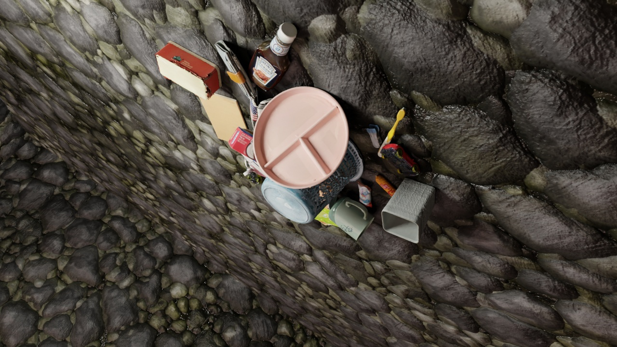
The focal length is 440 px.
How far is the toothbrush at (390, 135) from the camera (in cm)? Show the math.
Edges: (404, 107), (378, 156)
Physical size across the view ≈ 11.8 cm
Size in pixels = √((404 − 378)² + (156 − 107)²) = 55 px
Distance from the camera = focal length × physical size / size in pixels = 440 × 11.8 / 55 = 94.4 cm
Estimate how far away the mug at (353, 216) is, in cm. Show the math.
Edges: (334, 203), (366, 228)
Physical size across the view ≈ 11.2 cm
Size in pixels = √((366 − 334)² + (228 − 203)²) = 41 px
Distance from the camera = focal length × physical size / size in pixels = 440 × 11.2 / 41 = 120.2 cm
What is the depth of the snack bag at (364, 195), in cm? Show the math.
Edges: (357, 180), (371, 207)
Physical size across the view ≈ 8.0 cm
Size in pixels = √((371 − 357)² + (207 − 180)²) = 30 px
Distance from the camera = focal length × physical size / size in pixels = 440 × 8.0 / 30 = 117.3 cm
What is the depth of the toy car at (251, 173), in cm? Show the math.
Edges: (244, 161), (262, 181)
Physical size across the view ≈ 8.8 cm
Size in pixels = √((262 − 244)² + (181 − 161)²) = 27 px
Distance from the camera = focal length × physical size / size in pixels = 440 × 8.8 / 27 = 143.4 cm
